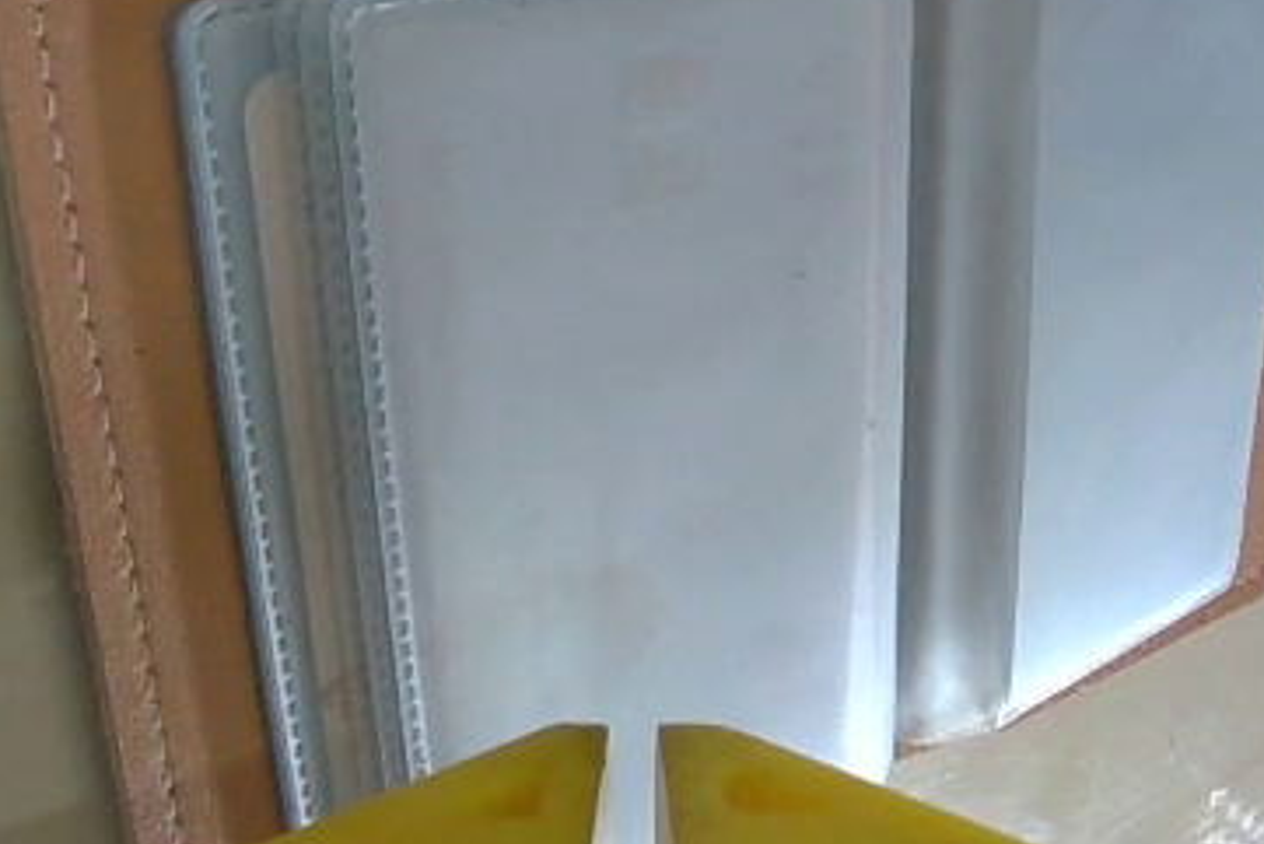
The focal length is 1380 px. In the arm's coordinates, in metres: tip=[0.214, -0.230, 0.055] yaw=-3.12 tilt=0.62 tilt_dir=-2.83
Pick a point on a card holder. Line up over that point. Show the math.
Card holder: pixel (120, 425)
Going straight down, the gripper lands at: (444, 623)
Offset right in the picture ≈ -0.022 m
Offset up in the picture ≈ 0.019 m
Picture right, in the arm's axes = (cos(yaw), sin(yaw)) = (cos(-3.12), sin(-3.12)) = (-1.000, -0.022)
Picture up, in the arm's axes = (-sin(yaw), cos(yaw)) = (0.022, -1.000)
Move = offset right × picture right + offset up × picture up = -0.022 × (-1.000, -0.022) + 0.019 × (0.022, -1.000) = (0.022, -0.019) m
New position = tip + move = (0.214, -0.230) + (0.022, -0.019) = (0.236, -0.249) m
Distance to move = √(0.022² + (-0.019)²) = 0.029 m
Lined up already (within 0.02 m)? 0.029 ≥ 0.02, so no
